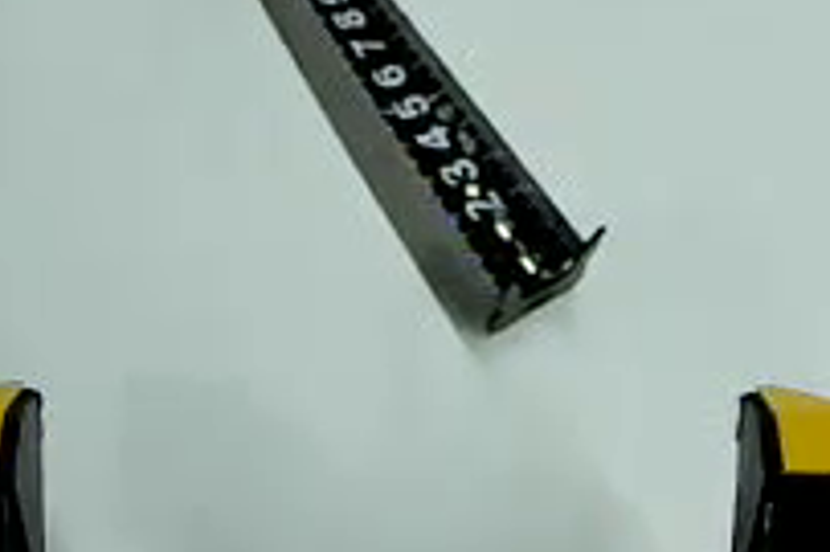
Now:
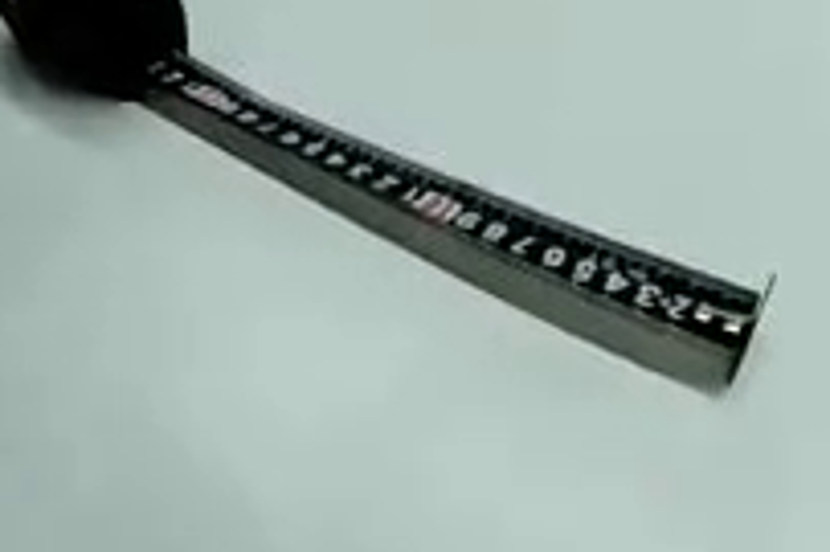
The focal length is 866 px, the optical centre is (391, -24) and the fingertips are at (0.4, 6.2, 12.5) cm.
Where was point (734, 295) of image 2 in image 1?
[556, 228]
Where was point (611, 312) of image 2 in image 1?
[407, 170]
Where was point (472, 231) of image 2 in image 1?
[328, 8]
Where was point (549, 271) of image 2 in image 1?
[373, 90]
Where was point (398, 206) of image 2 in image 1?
out of view
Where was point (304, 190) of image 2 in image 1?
out of view
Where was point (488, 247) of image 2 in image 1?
[332, 33]
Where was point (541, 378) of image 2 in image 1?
[314, 213]
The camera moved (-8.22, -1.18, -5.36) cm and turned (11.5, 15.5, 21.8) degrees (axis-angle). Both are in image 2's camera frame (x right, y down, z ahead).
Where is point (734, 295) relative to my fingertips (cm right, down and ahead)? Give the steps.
Same point in image 1: (556, 228)
Lens distortion: too large to triangulate
Estimated depth ≈ 21.6 cm
Right of the camera ≈ 9.6 cm
Down from the camera ≈ 8.8 cm
From the fingertips = (right, down, depth) − fingertips = (9.6, 8.8, 21.6) − (0.4, 6.2, 12.5) = (9.2, 2.6, 9.1) cm
Between the fingers? no
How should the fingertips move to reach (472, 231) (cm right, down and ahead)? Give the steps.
Same point in image 1: (328, 8)
Lens distortion: small
Without the rotation = (328, 8) rotated by (-11.5, -15.5, -21.8) degrees = (134, 260)
Shift in x = 134 − 472 = -338 px
Pixels from centre = 134 − 391 = -257 px
Depth = (focal length × move right − pixels from centre × move ahead) / shift = (866 × (-8.22) − (-257) × (-5.36)) / (-338) = (-7118.52 − 1377.52) / (-338) = -8496.04 / (-338) = 25.1 cm
Right of the camera ≈ 2.4 cm
Down from the camera ≈ 7.6 cm
From the fingertips = (right, down, depth) − fingertips = (2.4, 7.6, 25.1) − (0.4, 6.2, 12.5) = (2.0, 1.4, 12.6) cm
Between the fingers? no
